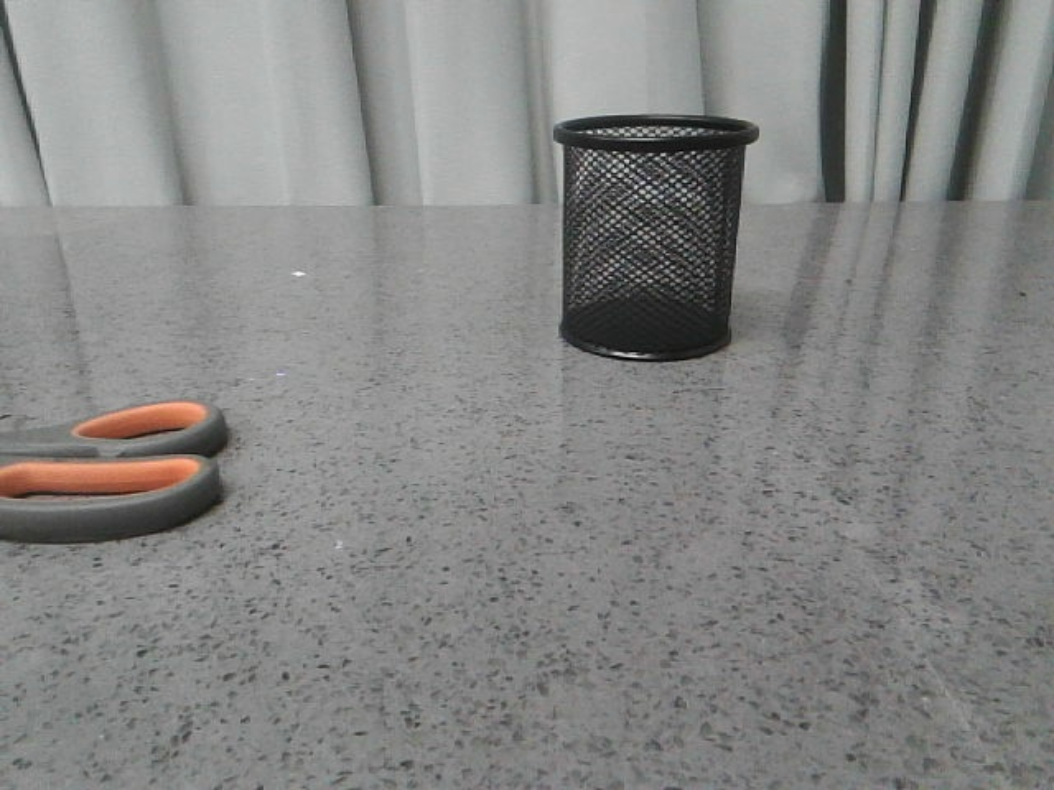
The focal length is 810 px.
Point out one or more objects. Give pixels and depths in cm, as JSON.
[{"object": "black wire mesh bucket", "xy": [648, 221], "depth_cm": 33.4}, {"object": "grey pleated curtain", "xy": [106, 104], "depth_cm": 64.1}]
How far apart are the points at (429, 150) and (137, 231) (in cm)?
25.9
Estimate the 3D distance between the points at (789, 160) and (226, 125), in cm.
48.5
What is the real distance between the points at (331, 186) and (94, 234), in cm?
20.5
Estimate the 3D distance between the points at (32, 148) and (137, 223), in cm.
9.6
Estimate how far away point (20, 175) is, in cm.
66.1
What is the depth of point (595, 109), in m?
0.652
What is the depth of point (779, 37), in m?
0.661
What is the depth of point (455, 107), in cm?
64.4
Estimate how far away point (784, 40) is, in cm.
66.1
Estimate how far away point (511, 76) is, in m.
0.650
